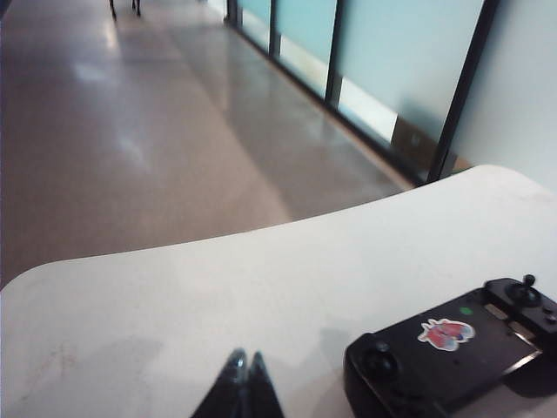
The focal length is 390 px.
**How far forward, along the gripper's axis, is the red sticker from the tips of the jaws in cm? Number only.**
18.5

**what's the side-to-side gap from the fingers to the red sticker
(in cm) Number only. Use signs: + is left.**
-14.6

